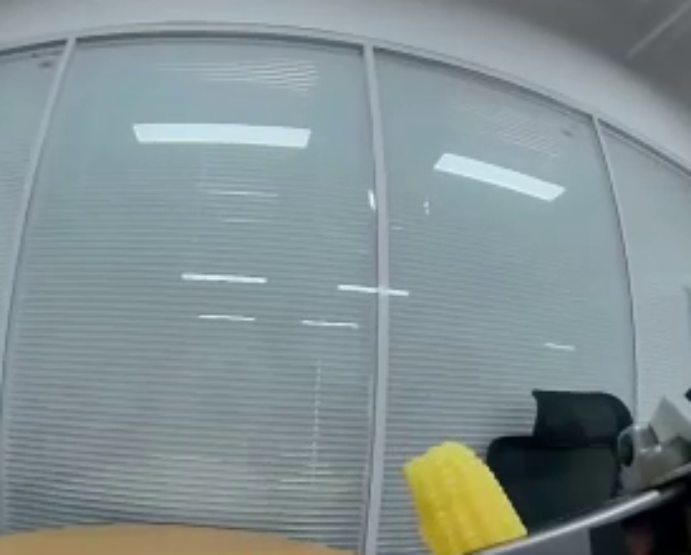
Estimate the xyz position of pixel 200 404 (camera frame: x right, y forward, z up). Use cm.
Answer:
(-36.7, 88.5, -32.0)

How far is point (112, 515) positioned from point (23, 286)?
28.00 inches

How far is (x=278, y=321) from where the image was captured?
3.316 feet

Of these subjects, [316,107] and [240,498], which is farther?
[316,107]

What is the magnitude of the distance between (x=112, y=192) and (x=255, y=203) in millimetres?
429

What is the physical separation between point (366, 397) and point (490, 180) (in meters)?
0.866

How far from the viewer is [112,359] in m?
0.859

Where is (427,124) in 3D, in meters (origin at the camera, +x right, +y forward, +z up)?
(0.290, 1.369, 0.528)

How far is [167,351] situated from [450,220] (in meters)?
0.937

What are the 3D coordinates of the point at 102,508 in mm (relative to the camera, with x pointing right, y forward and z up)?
(-618, 722, -584)

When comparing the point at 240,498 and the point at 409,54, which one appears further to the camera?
the point at 409,54

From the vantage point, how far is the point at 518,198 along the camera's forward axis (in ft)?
4.524

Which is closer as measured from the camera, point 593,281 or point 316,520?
point 316,520

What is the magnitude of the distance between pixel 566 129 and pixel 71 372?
2.027m

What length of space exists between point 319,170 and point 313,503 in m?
0.965

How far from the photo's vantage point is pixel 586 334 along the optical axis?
1.297 m

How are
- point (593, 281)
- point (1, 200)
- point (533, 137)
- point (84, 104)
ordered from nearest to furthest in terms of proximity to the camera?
point (1, 200) → point (84, 104) → point (593, 281) → point (533, 137)

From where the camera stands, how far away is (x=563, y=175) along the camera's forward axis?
149.9cm

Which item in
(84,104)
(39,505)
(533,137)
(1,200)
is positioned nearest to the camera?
(39,505)

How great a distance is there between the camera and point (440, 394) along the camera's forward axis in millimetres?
1065

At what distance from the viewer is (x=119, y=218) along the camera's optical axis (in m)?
0.988

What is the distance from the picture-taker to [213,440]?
864 millimetres

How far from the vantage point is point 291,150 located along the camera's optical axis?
119.5 centimetres
